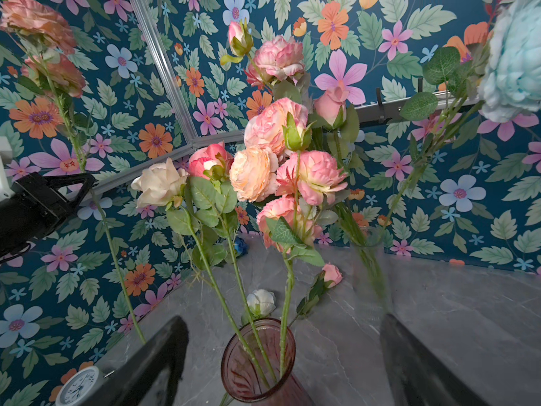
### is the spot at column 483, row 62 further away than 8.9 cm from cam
yes

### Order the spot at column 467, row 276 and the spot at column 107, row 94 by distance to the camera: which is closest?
spot at column 467, row 276

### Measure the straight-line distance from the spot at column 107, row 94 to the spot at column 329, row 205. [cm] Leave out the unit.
76.9

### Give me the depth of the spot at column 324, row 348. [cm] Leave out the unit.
49.7

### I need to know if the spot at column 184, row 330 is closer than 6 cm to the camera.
no

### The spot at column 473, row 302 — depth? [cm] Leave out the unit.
48.7

